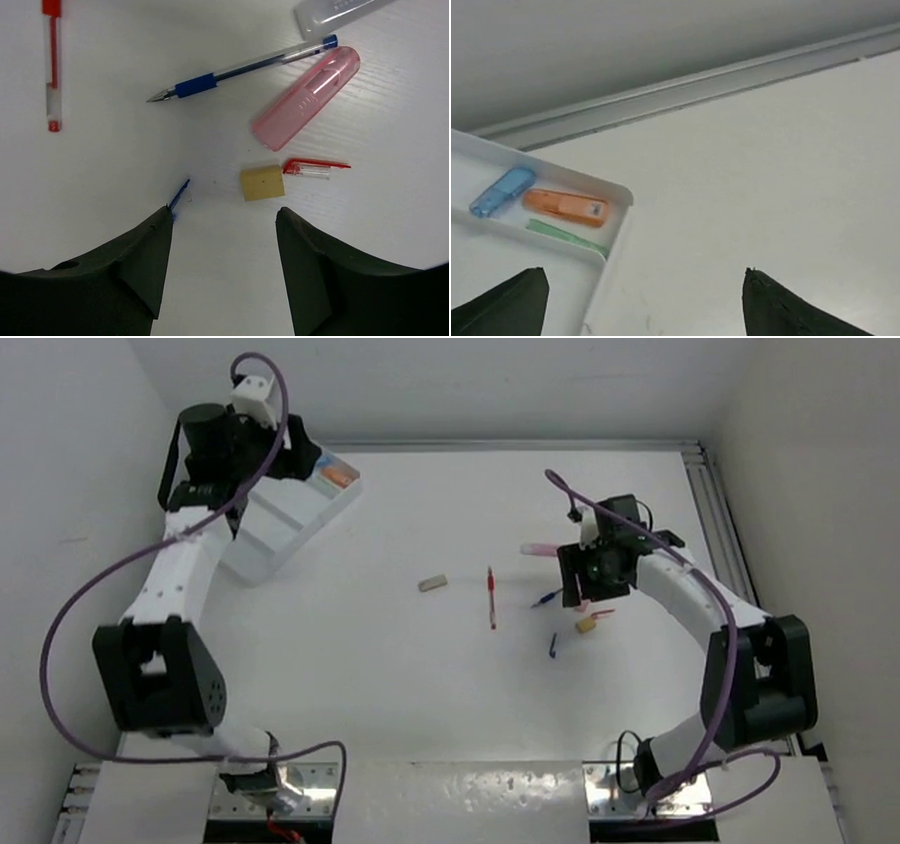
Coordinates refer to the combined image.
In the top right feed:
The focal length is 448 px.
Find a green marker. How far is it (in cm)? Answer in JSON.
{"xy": [551, 231], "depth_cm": 43.3}
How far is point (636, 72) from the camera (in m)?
0.541
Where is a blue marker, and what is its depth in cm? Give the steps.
Location: (502, 190)
Opposite edges: (477, 216), (530, 169)
Size in pixels = √((530 - 477)² + (216 - 169)²) = 71 px
Actual size ≈ 7.0 cm
Depth = focal length × actual size / size in pixels = 448 × 7.0 / 71 = 44.2 cm
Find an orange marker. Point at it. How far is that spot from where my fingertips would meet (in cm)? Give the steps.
Where the fingertips would meet: pixel (639, 280), depth ≈ 14.9 cm
Orange marker: pixel (567, 207), depth ≈ 44.4 cm
Ahead = object depth - fingertip depth = 44.4 - 14.9 = 29.5 cm
Right of the fingertips ≈ -8.6 cm
Down from the fingertips ≈ -3.5 cm
Total distance = √(ahead² + right² + down²) = √(29.5² + (-8.6)² + (-3.5)²) = 30.9 cm
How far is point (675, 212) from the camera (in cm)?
46.7
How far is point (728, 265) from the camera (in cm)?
44.8
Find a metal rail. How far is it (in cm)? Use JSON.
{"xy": [747, 71], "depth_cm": 57.0}
